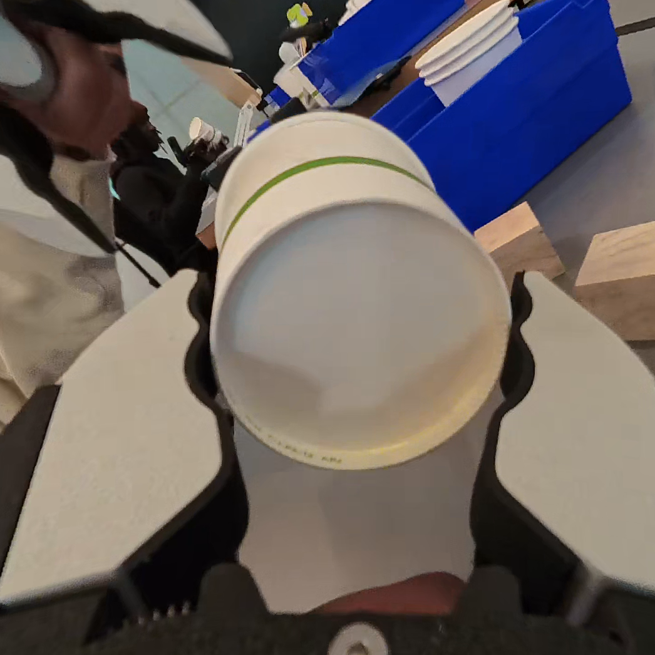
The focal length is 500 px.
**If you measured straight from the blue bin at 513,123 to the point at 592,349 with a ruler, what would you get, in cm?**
Around 34.2cm.

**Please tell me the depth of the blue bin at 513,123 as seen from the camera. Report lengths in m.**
Somewhere near 0.377m.

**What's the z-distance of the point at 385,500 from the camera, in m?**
The camera is 0.264m from the point at 385,500.

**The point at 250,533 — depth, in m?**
Close to 0.321m.

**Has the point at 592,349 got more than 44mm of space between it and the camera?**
yes

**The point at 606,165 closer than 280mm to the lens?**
no

